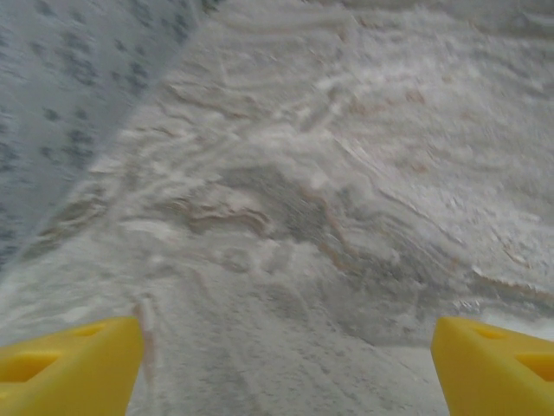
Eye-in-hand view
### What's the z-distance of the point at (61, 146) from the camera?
About 315 mm

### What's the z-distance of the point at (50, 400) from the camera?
About 61 mm

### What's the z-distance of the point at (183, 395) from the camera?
About 161 mm

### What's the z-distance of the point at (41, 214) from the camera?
About 305 mm

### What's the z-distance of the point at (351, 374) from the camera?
About 156 mm

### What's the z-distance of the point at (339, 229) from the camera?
About 202 mm

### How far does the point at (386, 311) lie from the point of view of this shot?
About 170 mm

